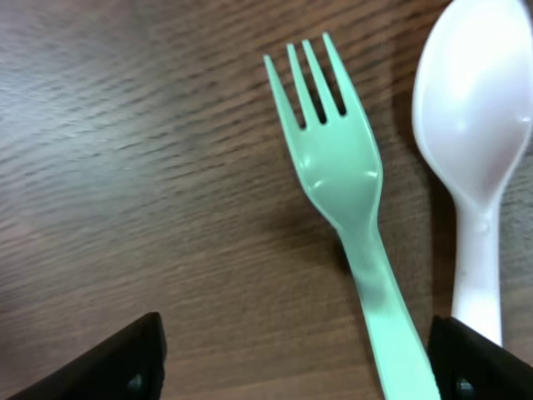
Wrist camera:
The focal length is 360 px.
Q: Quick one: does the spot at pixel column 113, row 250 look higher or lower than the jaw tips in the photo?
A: higher
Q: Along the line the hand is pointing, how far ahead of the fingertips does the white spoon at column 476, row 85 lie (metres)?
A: 0.027 metres
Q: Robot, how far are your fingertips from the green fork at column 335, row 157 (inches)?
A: 1.9 inches
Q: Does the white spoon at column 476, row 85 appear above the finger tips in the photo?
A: yes
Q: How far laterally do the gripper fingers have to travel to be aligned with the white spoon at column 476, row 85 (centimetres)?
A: 4.5 centimetres right
